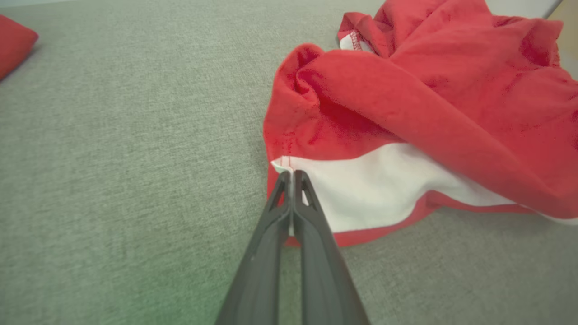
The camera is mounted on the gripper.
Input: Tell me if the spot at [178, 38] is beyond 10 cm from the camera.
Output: yes
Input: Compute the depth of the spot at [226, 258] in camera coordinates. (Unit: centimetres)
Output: 9.9 cm
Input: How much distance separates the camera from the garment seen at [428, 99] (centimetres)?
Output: 10.5 cm
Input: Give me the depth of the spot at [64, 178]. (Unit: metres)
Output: 0.104 m
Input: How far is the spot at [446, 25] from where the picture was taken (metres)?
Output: 0.160 m
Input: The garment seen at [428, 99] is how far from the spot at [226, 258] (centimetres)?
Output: 12.2 cm
